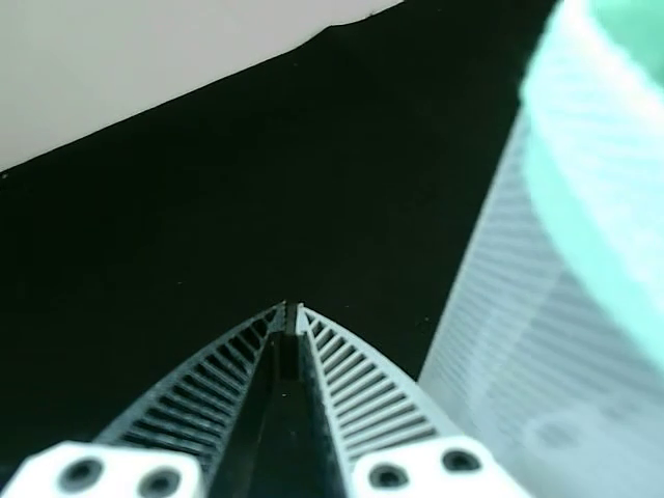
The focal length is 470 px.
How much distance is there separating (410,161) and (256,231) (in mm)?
124

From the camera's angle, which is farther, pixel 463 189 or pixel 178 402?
pixel 463 189

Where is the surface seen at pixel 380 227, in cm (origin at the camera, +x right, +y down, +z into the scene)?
(3.4, -1.4, 32.7)

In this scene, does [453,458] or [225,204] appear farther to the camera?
[225,204]

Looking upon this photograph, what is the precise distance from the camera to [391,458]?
0.250ft

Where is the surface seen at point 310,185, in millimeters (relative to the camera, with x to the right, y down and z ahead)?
(-15, -46, 339)

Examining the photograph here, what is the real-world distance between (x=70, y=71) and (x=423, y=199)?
25.5cm

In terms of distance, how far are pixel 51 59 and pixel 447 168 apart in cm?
27.7

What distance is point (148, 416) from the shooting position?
0.091 m

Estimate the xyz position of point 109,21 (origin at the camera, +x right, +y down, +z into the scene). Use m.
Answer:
(-0.145, -0.148, 0.306)

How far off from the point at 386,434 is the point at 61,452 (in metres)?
0.055

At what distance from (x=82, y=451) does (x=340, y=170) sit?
11.26 inches

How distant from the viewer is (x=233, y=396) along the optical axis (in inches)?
3.89

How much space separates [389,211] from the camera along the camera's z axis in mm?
332

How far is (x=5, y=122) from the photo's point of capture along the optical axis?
0.313 m

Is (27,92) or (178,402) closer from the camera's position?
(178,402)

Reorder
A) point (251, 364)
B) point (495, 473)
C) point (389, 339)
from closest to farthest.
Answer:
point (495, 473), point (251, 364), point (389, 339)

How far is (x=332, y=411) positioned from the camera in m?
0.094

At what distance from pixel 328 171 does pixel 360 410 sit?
0.866 feet

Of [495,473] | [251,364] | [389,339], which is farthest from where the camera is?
[389,339]

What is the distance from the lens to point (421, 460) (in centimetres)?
7.6

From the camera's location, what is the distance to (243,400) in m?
0.099

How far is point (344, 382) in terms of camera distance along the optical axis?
10.2 centimetres
